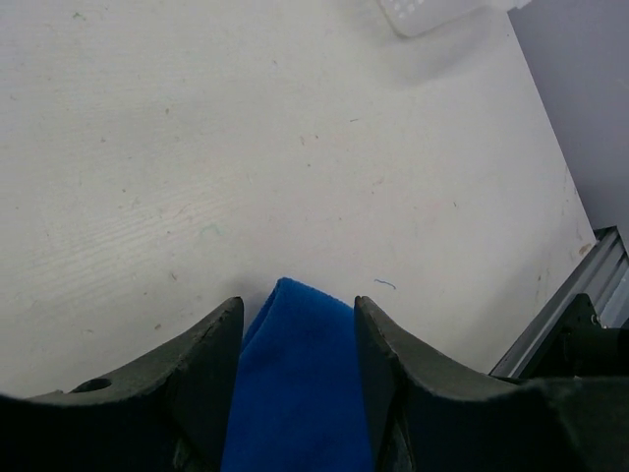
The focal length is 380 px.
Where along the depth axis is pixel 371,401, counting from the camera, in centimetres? Approximately 11.1 cm.
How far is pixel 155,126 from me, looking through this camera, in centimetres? Depth: 23.7 cm.
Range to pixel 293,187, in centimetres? I'd estimate 28.6 cm.
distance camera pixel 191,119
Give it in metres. The camera is 0.251 m from pixel 191,119.
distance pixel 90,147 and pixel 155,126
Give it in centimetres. ~4.0 cm
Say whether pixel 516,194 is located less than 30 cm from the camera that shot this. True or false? False
